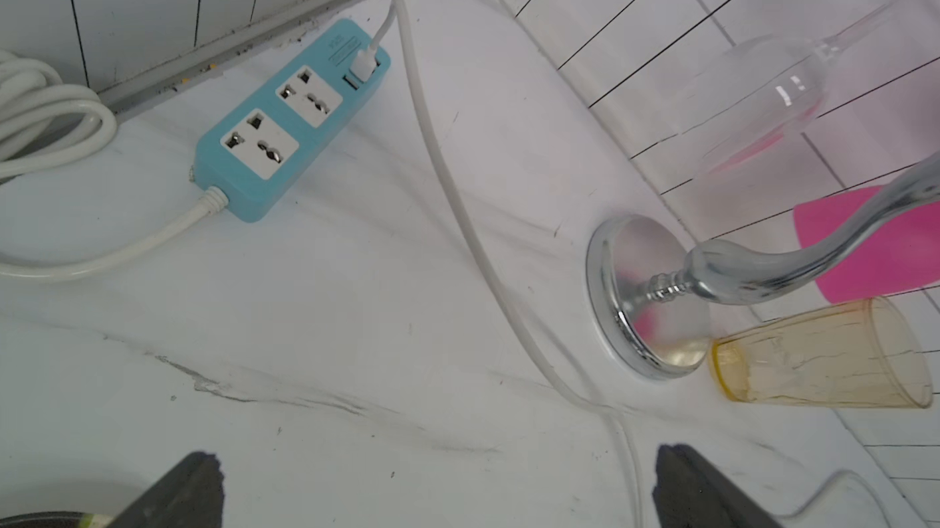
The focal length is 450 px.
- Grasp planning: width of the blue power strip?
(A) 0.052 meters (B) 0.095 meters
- (A)
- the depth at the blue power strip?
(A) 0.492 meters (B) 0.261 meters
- (B)
